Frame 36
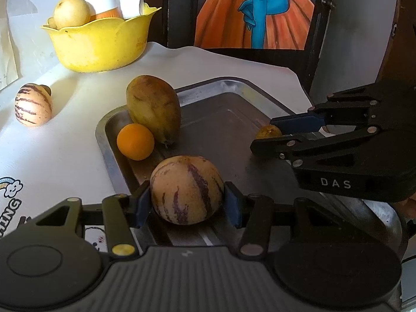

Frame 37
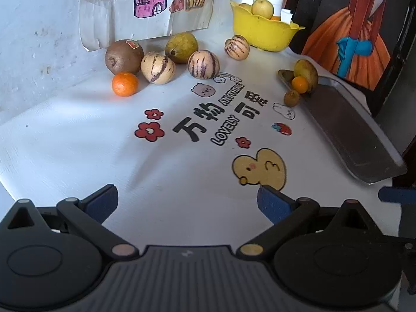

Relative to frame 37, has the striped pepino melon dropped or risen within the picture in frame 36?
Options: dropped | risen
dropped
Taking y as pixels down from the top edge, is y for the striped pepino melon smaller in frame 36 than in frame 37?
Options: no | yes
no
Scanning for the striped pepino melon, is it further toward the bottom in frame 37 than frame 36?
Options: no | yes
no
